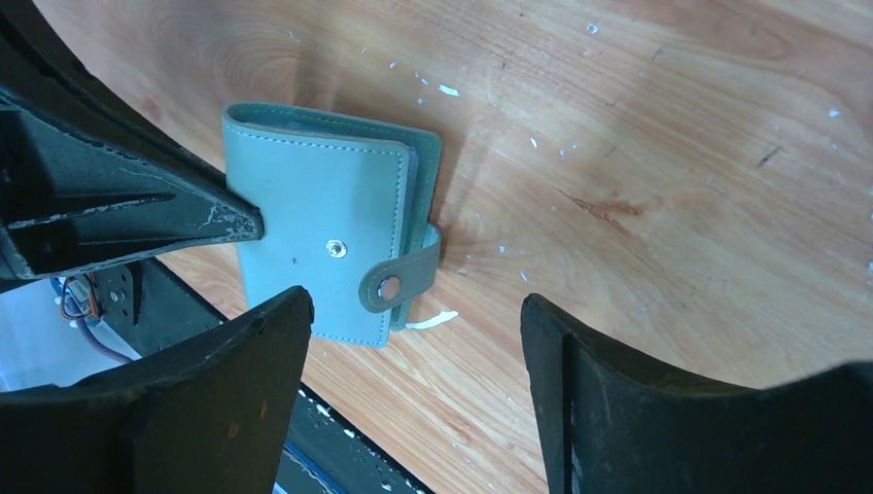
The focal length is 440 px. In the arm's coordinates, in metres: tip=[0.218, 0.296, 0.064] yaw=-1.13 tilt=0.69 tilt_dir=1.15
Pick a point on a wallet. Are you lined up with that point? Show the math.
Wallet: pixel (335, 172)
Spot straight below the gripper: (472, 249)
Gap right in the picture ≈ -0.043 m
Gap up in the picture ≈ 0.036 m
Picture right, in the arm's axes = (cos(yaw), sin(yaw)) = (cos(-1.13), sin(-1.13)) = (0.427, -0.904)
Picture up, in the arm's axes = (-sin(yaw), cos(yaw)) = (0.904, 0.427)
Move = gap right * picture right + gap up * picture up = -0.043 * (0.427, -0.904) + 0.036 * (0.904, 0.427) = (0.014, 0.054) m
Target = tip + move = (0.218, 0.296) + (0.014, 0.054) = (0.232, 0.350) m
Distance to move = sqrt(0.014^2 + 0.054^2) = 0.056 m
Lined up (within 0.02 m)? 0.056 >= 0.02, so no
